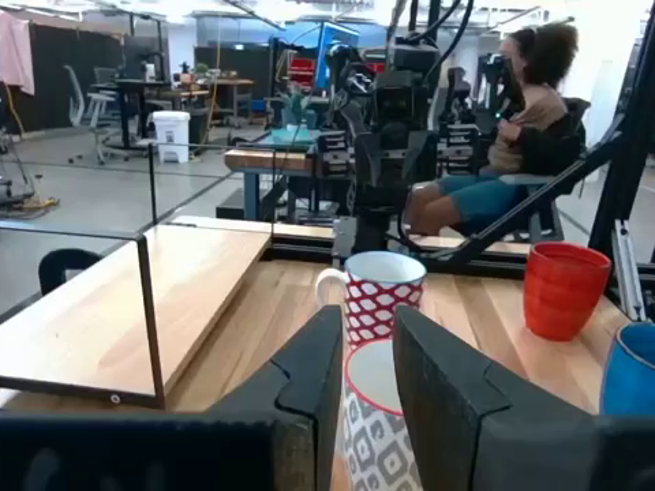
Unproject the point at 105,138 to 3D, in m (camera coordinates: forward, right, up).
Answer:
(5.318, -2.665, 1.286)

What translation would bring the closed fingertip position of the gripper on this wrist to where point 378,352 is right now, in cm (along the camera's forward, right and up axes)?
(21.4, 2.6, -5.9)

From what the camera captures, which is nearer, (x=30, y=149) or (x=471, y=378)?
(x=471, y=378)

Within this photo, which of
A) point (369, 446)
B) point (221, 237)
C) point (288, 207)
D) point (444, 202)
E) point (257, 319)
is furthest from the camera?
point (288, 207)

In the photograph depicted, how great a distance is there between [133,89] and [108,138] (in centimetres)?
76.5

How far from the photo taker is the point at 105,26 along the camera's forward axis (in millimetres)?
4792

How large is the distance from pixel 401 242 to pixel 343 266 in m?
0.114

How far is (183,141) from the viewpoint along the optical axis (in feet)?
15.993

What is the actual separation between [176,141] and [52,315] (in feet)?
15.693

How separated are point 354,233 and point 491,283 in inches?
9.61

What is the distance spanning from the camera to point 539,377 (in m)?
0.468

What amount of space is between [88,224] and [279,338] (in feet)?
10.670

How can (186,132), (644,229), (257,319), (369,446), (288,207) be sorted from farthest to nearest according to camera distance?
(186,132) → (644,229) → (288,207) → (257,319) → (369,446)

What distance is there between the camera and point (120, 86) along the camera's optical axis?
4.870 meters

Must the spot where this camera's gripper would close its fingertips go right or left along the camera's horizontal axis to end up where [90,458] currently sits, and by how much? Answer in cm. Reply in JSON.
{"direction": "left", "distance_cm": 3.1}

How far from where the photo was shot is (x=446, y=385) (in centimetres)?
7.0

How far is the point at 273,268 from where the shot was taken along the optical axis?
0.713m

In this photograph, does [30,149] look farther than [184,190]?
Yes

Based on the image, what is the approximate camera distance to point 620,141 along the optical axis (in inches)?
24.55

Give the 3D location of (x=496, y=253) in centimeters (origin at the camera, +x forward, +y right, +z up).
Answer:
(75.4, 28.9, -1.3)

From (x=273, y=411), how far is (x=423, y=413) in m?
0.035

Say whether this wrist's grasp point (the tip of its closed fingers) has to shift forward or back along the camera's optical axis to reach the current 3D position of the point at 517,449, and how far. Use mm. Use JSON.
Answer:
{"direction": "back", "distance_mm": 59}

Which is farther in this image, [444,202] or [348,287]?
[444,202]

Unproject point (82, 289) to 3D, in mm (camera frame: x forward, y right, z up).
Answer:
(509, -282, -51)

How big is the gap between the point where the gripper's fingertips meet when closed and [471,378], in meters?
0.042

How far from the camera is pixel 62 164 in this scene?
4.873m

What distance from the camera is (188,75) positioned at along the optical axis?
196.16 inches
